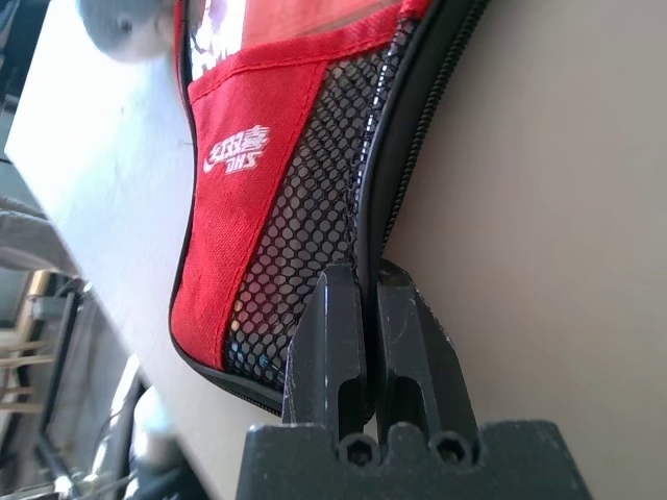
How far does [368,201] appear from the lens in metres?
0.110

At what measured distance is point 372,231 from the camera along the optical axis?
11.0 centimetres

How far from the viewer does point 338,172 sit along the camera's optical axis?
0.136 meters

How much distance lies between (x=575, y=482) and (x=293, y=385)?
0.047 metres

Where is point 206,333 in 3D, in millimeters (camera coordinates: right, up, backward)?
(-44, -30, -149)

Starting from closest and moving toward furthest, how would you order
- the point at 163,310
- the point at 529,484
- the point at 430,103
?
the point at 529,484, the point at 430,103, the point at 163,310

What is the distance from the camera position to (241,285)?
5.52 inches

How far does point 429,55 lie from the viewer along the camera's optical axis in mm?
117

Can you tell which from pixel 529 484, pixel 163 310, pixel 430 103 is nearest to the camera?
pixel 529 484

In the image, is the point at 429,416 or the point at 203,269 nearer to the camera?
the point at 429,416

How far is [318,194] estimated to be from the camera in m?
0.136

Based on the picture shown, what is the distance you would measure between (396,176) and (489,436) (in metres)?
0.074

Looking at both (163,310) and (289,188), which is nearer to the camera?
(289,188)

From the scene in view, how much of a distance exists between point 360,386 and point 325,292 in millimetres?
27

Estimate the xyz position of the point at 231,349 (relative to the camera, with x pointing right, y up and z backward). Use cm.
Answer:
(-3.1, -3.2, -13.4)

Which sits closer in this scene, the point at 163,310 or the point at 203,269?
the point at 203,269

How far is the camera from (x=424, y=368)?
0.080 meters

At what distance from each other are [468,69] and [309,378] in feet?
0.370

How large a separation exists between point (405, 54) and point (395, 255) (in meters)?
0.063

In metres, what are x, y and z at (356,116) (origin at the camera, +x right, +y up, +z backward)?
(0.010, 0.045, -0.138)

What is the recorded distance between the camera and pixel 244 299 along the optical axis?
13.8 centimetres

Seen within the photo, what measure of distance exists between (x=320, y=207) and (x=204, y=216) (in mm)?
57

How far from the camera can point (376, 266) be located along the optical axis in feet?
0.353
